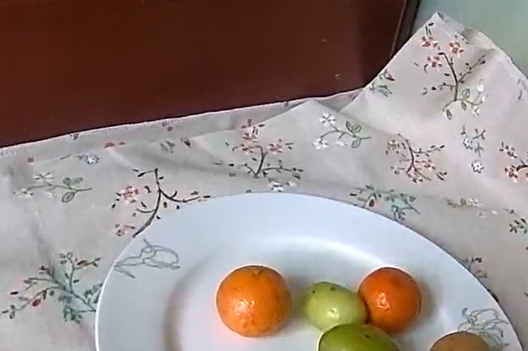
Is the tangerine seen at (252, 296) less broad than 0.05m?
=> Yes
For the plate seen at (165, 344), the stationary target, which direction must the tangerine be moved horizontally in the image?
=> left
